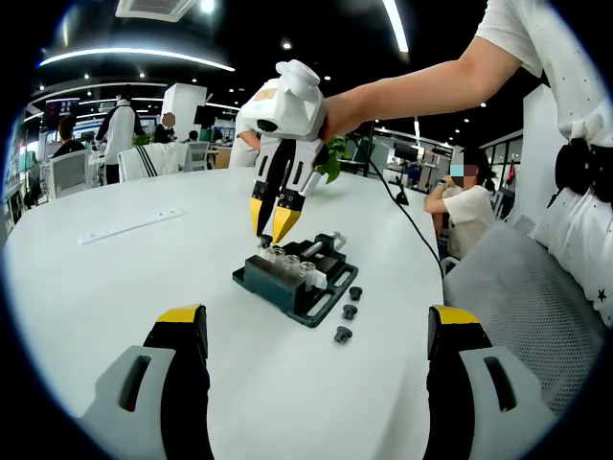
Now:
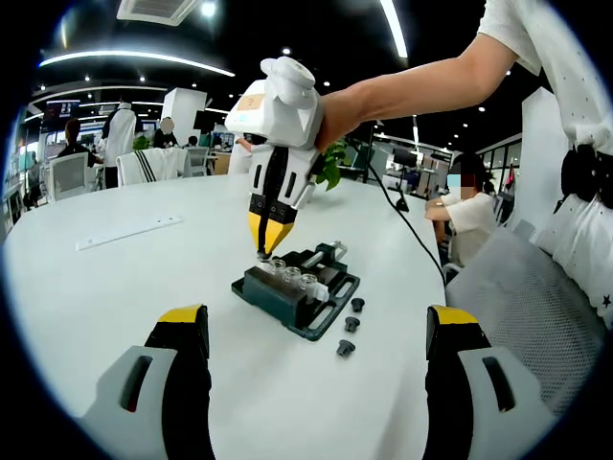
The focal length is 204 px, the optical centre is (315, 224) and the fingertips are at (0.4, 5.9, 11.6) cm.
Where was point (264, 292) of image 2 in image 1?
[264, 280]
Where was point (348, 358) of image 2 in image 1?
[346, 344]
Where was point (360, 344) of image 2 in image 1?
[357, 331]
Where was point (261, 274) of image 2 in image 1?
[261, 262]
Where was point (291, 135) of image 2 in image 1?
[298, 124]
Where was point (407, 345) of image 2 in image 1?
[406, 336]
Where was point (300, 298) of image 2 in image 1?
[298, 285]
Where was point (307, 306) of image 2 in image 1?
[306, 293]
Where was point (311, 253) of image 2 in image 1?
[311, 243]
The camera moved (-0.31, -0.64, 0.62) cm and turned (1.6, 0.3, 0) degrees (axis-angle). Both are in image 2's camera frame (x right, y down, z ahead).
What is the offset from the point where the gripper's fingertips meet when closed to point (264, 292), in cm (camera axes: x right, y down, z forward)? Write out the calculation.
Same point in image 1: (264, 280)
Lens distortion: small
Without the rotation = (264, 280) rotated by (-1.6, -0.3, 0) degrees = (262, 286)
Shift in y = 286 - 292 = -6 px, too small to triangulate
Depth: about 21.9 cm
Right of the camera: about -5.8 cm
Down from the camera: about 7.8 cm
Offset = (right, down, depth) - fingertips = (-5.8, 7.8, 21.9) - (0.4, 5.9, 11.6) = (-6.2, 1.9, 10.3) cm
Is that point where the fingertips would close? no
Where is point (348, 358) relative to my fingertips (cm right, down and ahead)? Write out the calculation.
Same point in image 1: (346, 344)
Lens distortion: too large to triangulate
Depth: about 18.3 cm
Right of the camera: about 3.6 cm
Down from the camera: about 14.4 cm
Offset = (right, down, depth) - fingertips = (3.6, 14.4, 18.3) - (0.4, 5.9, 11.6) = (3.2, 8.5, 6.7) cm
Is that point where the fingertips would close? no
